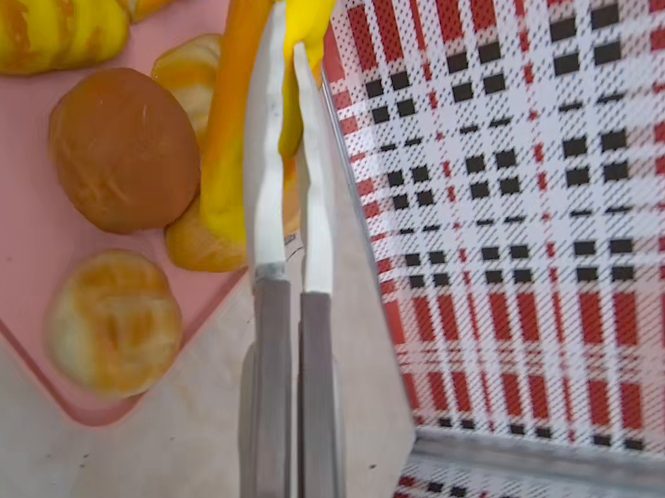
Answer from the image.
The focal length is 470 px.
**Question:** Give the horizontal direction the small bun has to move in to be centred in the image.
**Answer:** Right

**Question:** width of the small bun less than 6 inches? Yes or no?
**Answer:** Yes

